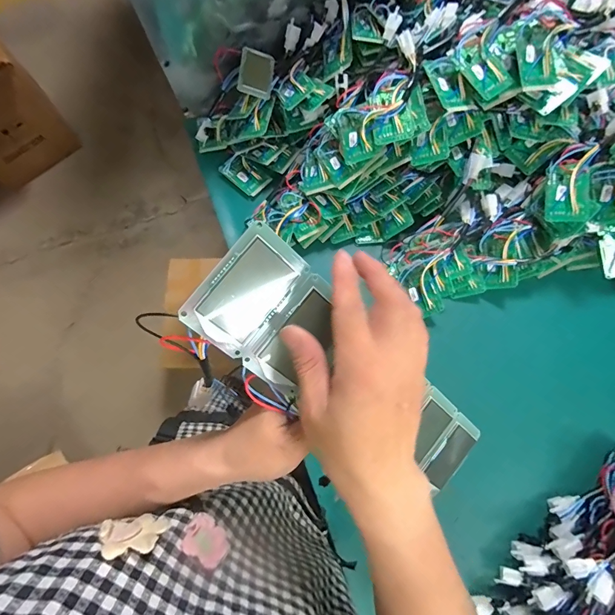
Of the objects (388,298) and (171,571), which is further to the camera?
(171,571)

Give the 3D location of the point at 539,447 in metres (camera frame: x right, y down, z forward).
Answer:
(0.308, 0.186, 0.486)

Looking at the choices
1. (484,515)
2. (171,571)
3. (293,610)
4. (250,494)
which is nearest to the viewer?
(171,571)

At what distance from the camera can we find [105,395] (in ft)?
4.821

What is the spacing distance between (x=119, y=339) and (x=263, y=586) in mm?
1443

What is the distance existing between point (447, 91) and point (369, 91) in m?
0.100

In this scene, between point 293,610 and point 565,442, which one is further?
point 565,442

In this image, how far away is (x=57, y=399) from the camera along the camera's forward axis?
4.626 ft

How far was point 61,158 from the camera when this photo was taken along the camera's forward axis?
1.586 metres

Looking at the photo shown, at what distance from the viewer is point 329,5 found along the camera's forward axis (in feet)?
1.759

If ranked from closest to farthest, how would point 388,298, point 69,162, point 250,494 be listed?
point 388,298 < point 250,494 < point 69,162

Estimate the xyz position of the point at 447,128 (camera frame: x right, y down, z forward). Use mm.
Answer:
(189, -242, 492)

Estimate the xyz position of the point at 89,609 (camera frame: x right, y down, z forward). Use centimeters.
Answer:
(-11.0, 15.2, 18.4)

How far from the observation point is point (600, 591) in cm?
40.3

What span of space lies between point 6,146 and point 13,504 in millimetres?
1686

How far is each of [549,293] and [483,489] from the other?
0.972 feet

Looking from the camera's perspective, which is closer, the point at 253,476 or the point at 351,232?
the point at 253,476

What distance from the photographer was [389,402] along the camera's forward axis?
19.1cm

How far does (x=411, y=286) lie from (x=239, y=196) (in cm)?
31.7

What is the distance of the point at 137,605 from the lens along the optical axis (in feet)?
0.656

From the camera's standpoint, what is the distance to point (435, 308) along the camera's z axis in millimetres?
520

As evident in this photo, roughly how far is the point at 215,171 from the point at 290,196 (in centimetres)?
14.6

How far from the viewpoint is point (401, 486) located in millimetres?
200
